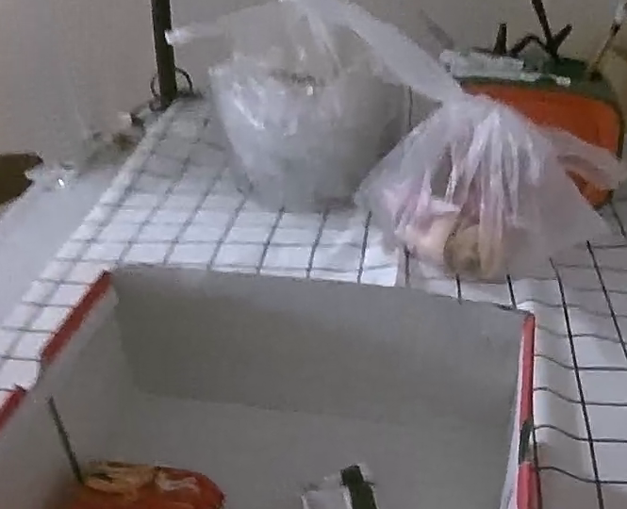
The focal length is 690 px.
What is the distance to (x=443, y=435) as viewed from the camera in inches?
17.93

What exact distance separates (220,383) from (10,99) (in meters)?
0.852

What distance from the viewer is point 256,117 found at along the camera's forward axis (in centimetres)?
70.5

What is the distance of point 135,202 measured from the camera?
0.777 m

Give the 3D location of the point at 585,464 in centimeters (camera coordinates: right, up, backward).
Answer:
(18.3, -13.4, -42.9)

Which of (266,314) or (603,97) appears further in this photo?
(603,97)

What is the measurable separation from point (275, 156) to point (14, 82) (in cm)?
62.5

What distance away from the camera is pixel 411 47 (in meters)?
0.561

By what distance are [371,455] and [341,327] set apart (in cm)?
8.7

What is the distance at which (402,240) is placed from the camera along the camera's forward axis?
0.649 m

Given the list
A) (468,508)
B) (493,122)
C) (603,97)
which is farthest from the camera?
(603,97)

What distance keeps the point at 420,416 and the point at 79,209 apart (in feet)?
1.611

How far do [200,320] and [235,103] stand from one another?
1.068ft

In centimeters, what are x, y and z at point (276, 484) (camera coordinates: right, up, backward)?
(-2.3, -14.3, -42.5)

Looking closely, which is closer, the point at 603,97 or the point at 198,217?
the point at 603,97

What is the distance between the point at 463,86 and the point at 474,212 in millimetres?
131

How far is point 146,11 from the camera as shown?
1.026 metres

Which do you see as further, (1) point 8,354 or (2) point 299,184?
(2) point 299,184

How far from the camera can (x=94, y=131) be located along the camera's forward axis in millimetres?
957

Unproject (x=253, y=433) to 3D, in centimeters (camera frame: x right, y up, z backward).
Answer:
(-4.1, -12.1, -46.5)

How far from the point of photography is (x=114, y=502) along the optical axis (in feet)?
1.236

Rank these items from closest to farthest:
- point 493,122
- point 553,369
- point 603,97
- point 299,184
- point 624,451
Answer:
point 624,451 → point 553,369 → point 493,122 → point 603,97 → point 299,184

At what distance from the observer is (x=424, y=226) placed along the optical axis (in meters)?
0.626
